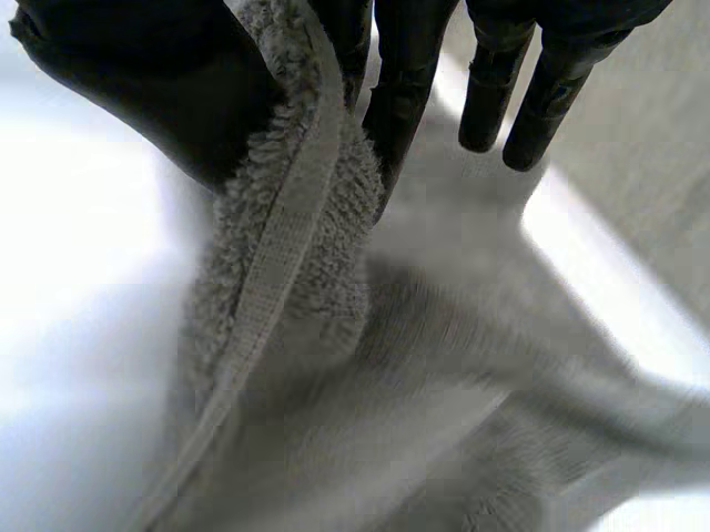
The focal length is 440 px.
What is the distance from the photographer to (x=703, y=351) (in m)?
0.511

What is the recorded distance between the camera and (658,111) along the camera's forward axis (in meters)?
0.602

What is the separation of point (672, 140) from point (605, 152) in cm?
8.5

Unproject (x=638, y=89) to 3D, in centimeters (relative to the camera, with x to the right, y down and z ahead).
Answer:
(41.3, -24.9, 62.2)

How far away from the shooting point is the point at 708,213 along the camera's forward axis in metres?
0.557

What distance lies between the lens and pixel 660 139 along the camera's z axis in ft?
1.969

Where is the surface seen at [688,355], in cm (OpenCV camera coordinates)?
(38.1, 10.5, 48.9)

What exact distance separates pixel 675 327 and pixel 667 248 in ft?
0.408

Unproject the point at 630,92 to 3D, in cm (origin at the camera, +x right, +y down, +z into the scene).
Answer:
(40.7, -24.7, 63.0)

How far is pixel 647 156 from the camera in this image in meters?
0.611

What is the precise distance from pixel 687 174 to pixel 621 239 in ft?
0.373

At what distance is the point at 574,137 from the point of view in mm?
689

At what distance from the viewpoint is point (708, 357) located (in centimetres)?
50.6

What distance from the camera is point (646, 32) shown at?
0.618 metres

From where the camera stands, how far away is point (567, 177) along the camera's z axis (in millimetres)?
692
